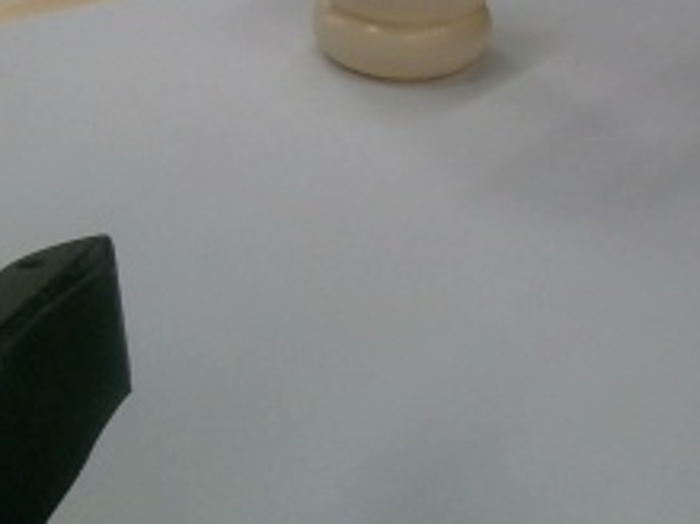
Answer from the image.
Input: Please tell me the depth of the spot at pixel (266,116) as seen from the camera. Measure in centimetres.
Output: 34.2
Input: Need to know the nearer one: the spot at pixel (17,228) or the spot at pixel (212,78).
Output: spot at pixel (17,228)
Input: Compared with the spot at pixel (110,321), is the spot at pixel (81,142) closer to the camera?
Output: No
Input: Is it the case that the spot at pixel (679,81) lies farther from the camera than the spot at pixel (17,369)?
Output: Yes
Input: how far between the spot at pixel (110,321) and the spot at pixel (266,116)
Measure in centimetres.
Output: 26.8
